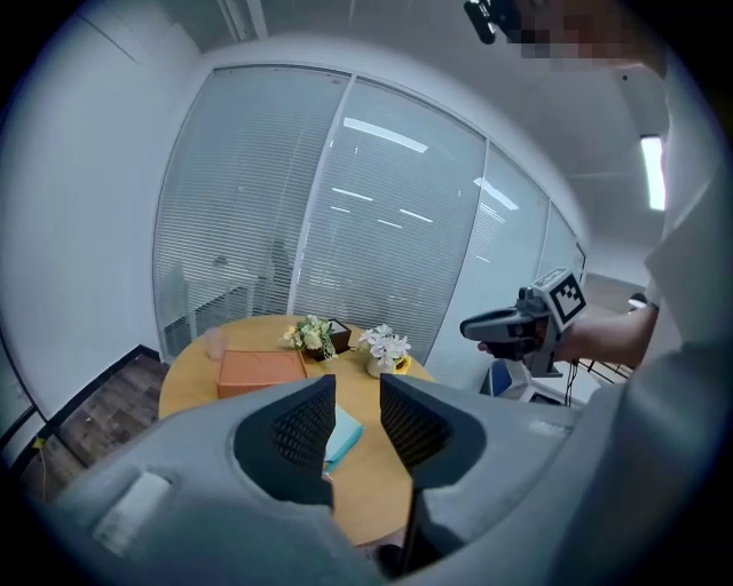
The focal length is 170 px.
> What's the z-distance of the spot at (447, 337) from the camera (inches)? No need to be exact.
Roughly 53 in.
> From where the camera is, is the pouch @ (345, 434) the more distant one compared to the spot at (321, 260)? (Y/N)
N.
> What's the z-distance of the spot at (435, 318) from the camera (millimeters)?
Roughly 1277 mm from the viewpoint.
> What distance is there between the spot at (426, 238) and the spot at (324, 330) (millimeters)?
roughly 905 mm
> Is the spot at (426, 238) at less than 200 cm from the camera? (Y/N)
Y.
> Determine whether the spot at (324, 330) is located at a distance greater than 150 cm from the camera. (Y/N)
N.
